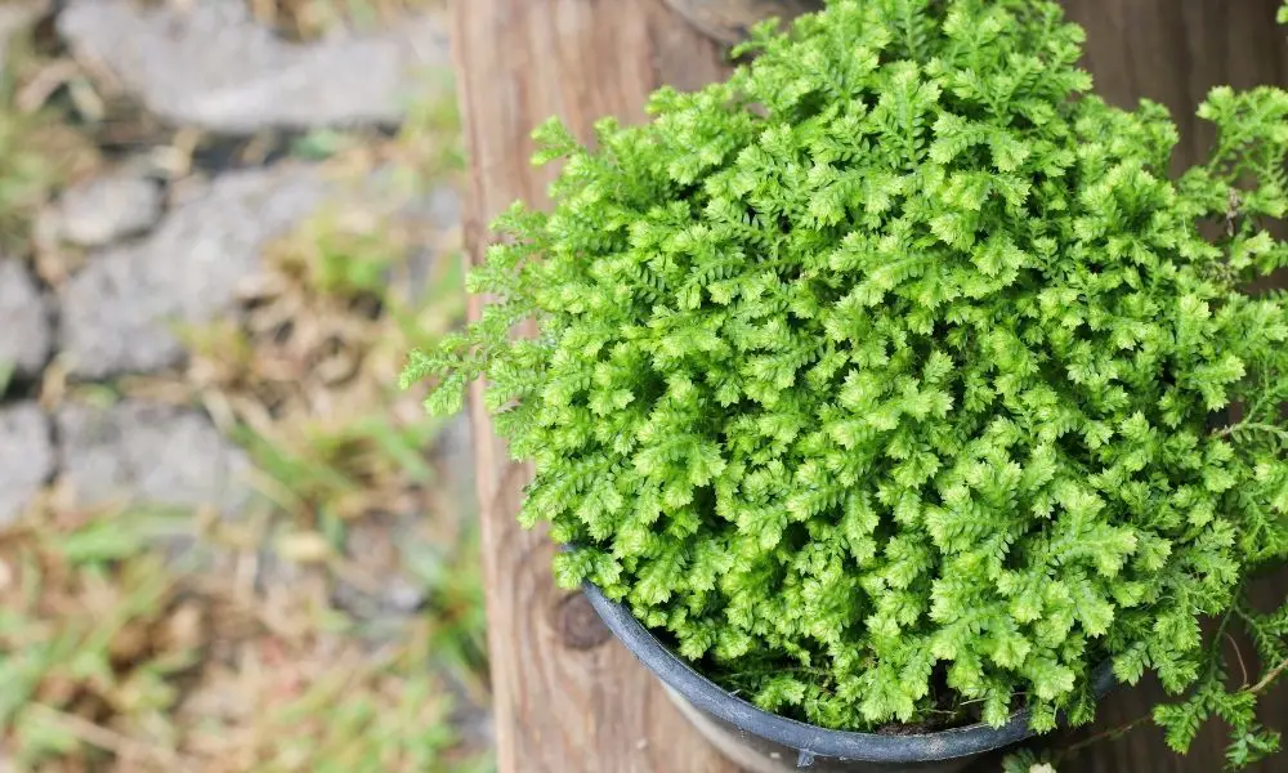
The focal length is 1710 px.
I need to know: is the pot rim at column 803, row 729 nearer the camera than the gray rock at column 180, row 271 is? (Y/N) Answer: Y
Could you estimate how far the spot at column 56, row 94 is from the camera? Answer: approximately 96.5 centimetres
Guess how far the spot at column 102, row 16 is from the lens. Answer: approximately 97.2 centimetres
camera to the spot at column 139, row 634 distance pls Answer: approximately 88.3 centimetres
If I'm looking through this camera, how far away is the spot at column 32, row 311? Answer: approximately 93.3 centimetres
